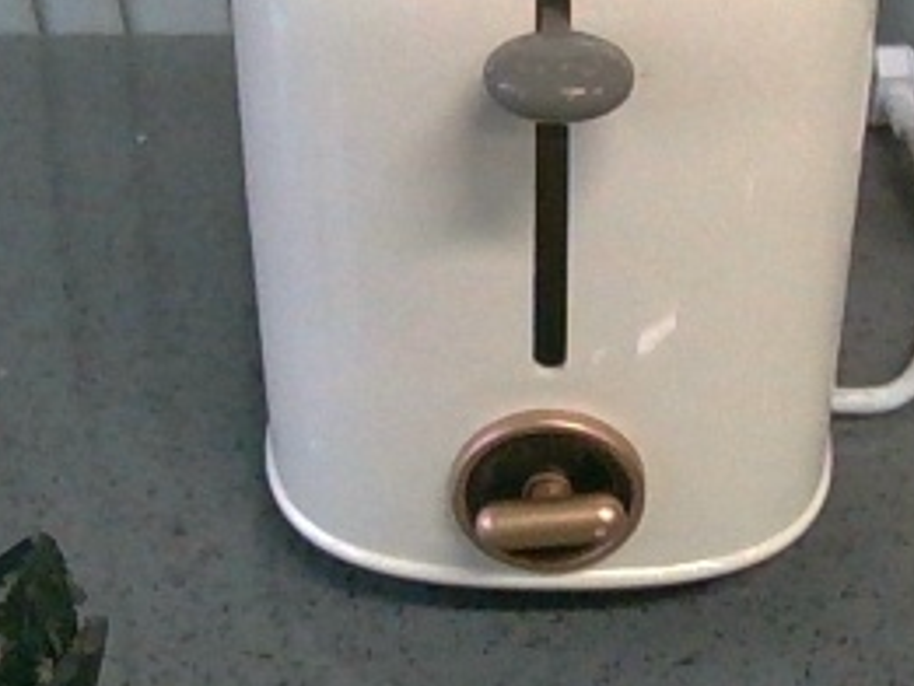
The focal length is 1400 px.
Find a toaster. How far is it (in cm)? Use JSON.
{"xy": [555, 57], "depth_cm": 22.0}
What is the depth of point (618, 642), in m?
0.303
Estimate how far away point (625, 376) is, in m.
0.272
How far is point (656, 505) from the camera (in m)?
0.290
